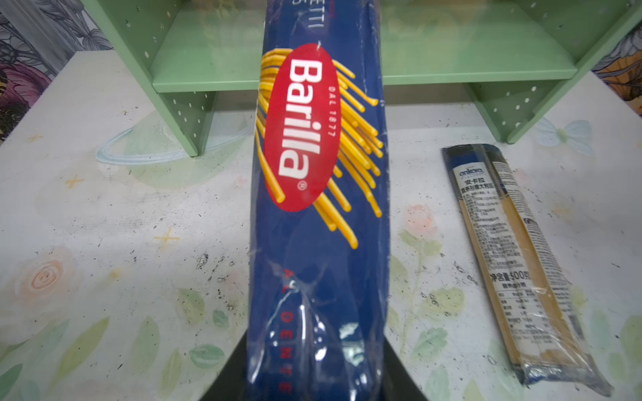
Judging by eye, the spot at pixel (419, 263) is 27.1 centimetres from the camera.
Along the camera's viewing axis, the spot at pixel (276, 167) is 7.5 centimetres out.
The direct distance between the spot at pixel (560, 68) and the spot at pixel (194, 48) works out to 43.1 centimetres.
Measured from the camera, the spot at pixel (78, 183) is 33.7 centimetres away.
Judging by eye, the spot at pixel (522, 231) is 25.7 centimetres from the camera.
From where the picture was taken, the spot at pixel (560, 68) is about 25.1 centimetres away.
